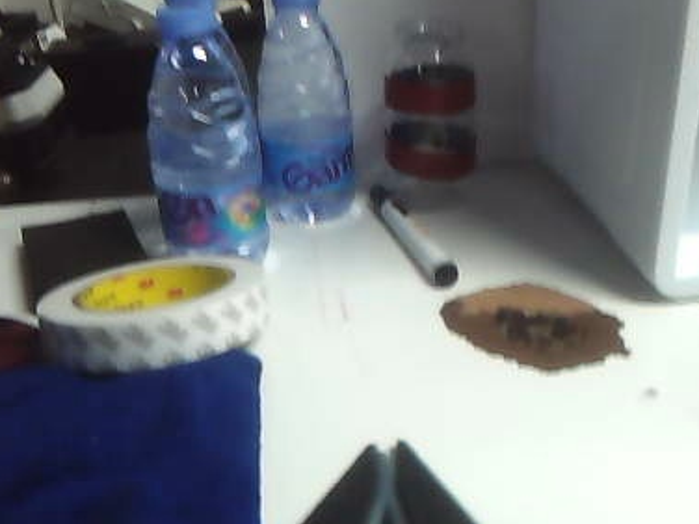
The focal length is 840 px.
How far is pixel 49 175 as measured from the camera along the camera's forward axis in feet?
9.58

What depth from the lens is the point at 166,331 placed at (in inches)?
15.62

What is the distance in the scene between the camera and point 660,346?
0.42m

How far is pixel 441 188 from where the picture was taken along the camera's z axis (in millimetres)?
598

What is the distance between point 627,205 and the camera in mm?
480

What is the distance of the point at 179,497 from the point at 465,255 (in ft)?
0.84

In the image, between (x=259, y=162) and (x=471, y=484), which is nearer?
(x=471, y=484)

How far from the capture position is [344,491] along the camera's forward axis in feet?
0.31

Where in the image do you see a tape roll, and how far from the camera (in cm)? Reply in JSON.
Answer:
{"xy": [153, 311], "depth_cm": 40.2}

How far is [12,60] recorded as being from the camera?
2.88 meters

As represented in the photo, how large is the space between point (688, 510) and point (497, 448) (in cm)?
8.0

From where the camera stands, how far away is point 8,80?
8.974ft

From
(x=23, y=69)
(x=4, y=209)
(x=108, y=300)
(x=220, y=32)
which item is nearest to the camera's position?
(x=108, y=300)

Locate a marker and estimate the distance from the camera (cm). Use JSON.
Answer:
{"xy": [413, 235], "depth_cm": 52.9}

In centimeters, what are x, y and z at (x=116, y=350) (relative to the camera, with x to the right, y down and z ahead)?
(-10.8, 4.1, 39.7)

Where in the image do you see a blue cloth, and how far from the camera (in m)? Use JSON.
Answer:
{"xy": [17, 517], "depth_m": 0.331}

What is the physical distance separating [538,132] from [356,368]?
303 millimetres

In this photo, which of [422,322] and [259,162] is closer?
[422,322]

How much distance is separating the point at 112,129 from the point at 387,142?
9.894ft

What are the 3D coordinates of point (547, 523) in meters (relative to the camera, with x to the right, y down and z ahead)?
(0.076, 0.101, 0.323)
